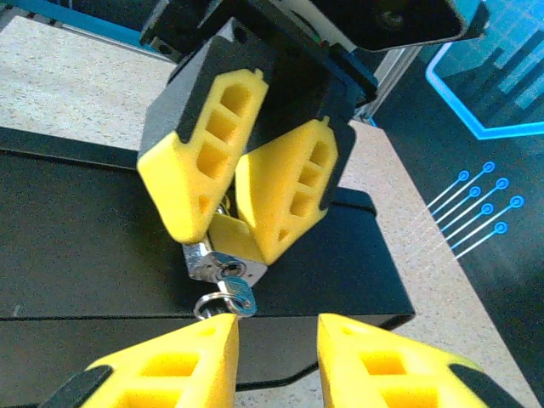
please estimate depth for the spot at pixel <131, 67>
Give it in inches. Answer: About 20.8 inches
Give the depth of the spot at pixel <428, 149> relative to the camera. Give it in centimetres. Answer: About 63.8 centimetres
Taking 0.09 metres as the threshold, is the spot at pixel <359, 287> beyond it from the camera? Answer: Yes
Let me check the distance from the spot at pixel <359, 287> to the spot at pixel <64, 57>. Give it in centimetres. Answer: About 53.2 centimetres
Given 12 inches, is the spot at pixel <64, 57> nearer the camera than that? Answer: No
